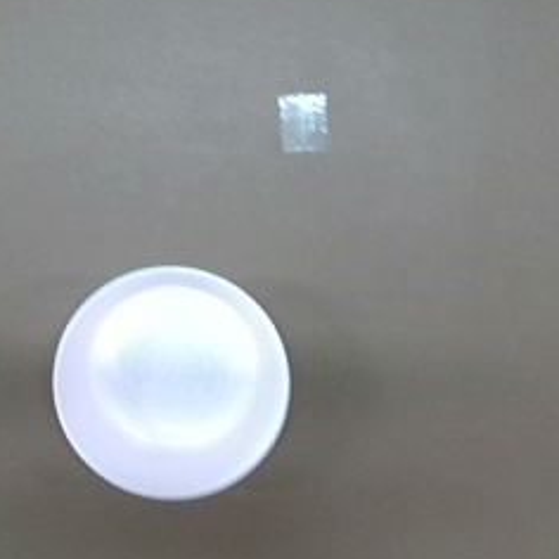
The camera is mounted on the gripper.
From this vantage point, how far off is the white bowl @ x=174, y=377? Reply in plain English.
The white bowl @ x=174, y=377 sits 510 millimeters from the camera.
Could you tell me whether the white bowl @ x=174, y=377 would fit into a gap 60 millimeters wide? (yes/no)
no
